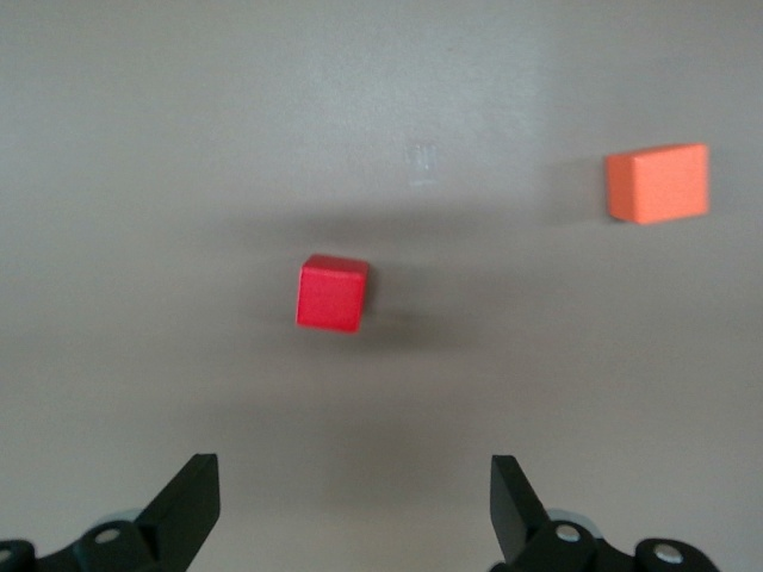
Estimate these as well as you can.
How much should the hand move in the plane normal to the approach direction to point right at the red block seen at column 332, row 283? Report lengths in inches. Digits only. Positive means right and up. (-1.2, 2.0)
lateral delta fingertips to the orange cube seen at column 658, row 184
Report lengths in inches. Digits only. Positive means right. 8.1
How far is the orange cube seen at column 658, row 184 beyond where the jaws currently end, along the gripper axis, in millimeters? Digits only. 174
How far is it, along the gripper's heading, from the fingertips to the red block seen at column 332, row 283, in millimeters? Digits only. 193
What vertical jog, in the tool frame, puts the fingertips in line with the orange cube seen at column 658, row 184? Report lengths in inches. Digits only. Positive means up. 4.9
